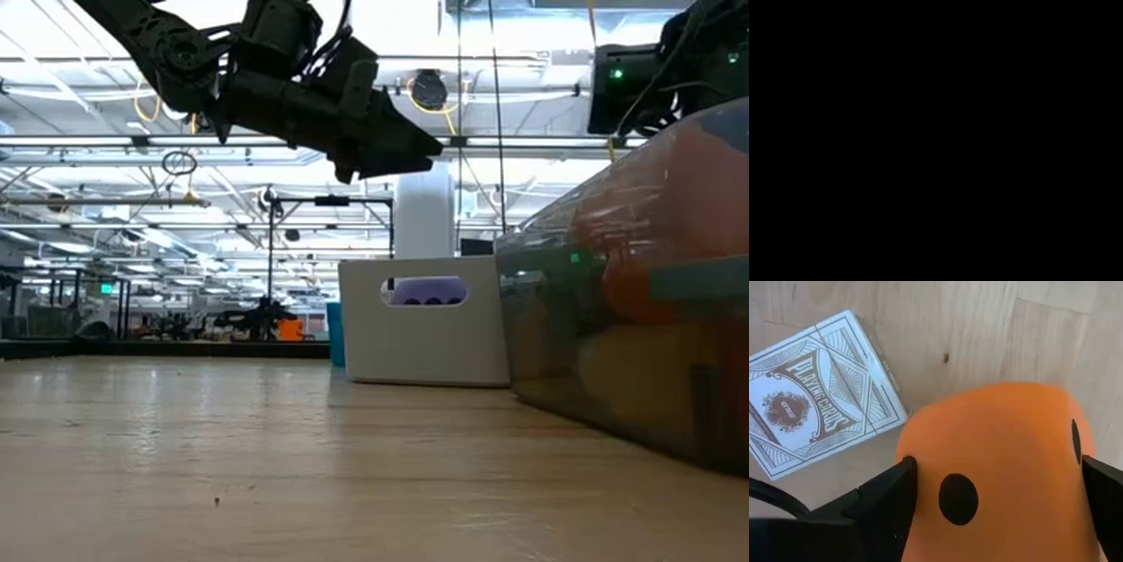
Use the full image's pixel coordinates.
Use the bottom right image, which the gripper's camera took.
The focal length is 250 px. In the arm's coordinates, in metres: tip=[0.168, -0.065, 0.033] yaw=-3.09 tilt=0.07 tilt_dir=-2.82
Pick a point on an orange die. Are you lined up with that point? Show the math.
Orange die: at (994, 468)
Where the gripper would land: (996, 466)
Offset right in the image ≈ -0.004 m
Offset up in the image ≈ 0.010 m
Image right, in the arm's axes = (cos(yaw), sin(yaw)) = (cos(-3.09), sin(-3.09)) = (-0.999, -0.052)
Image up, in the arm's axes = (-sin(yaw), cos(yaw)) = (0.052, -0.999)
Move = offset right × image right + offset up × image up = -0.004 × (-0.999, -0.052) + 0.010 × (0.052, -0.999) = (0.005, -0.010) m
New position = tip + move = (0.168, -0.065) + (0.005, -0.010) = (0.173, -0.075) m
Distance to move = √(0.005² + (-0.010)²) = 0.011 m
Lined up (within 0.02 m)? 0.011 < 0.02, so yes
